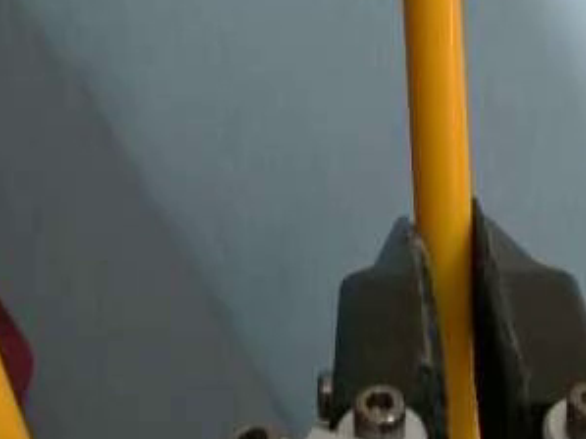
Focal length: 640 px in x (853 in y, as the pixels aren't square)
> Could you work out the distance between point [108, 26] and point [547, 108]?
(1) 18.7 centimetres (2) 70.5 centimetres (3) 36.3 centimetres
(3) 36.3 centimetres
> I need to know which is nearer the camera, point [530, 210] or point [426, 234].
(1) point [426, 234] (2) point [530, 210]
(1) point [426, 234]
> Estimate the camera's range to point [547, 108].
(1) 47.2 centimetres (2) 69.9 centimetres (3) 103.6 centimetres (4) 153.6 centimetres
(1) 47.2 centimetres
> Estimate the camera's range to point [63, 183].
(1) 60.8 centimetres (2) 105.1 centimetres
(1) 60.8 centimetres
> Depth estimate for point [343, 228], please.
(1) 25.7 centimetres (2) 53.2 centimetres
(2) 53.2 centimetres
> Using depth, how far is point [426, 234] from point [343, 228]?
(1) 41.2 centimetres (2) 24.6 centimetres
(1) 41.2 centimetres
